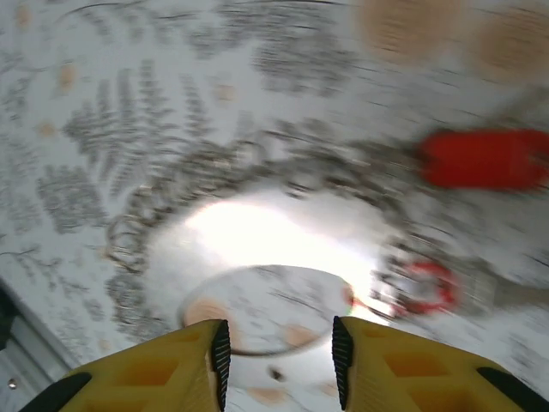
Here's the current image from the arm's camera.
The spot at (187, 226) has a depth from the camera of 198 mm.
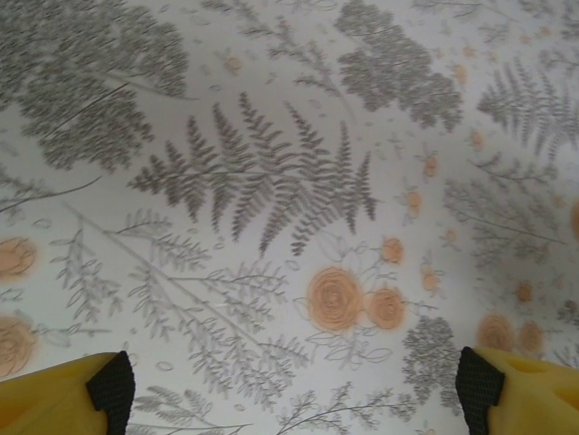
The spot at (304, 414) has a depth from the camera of 223 mm.
